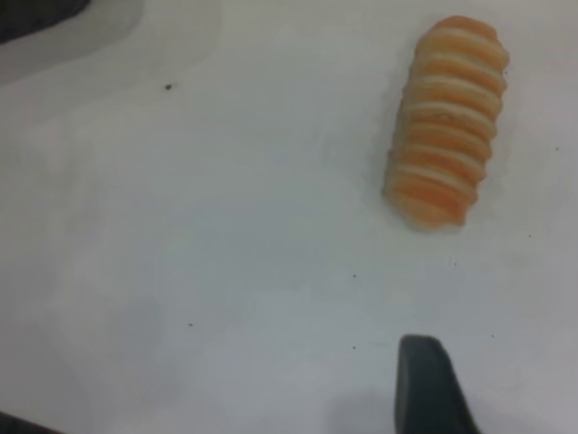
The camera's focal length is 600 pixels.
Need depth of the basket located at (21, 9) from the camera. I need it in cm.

44.6 cm

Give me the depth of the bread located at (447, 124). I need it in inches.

15.1 in

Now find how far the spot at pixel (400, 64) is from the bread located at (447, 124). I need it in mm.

82 mm

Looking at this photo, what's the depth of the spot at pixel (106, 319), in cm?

39.5 cm

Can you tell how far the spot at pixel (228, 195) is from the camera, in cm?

41.8 cm

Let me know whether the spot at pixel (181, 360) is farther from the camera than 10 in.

yes

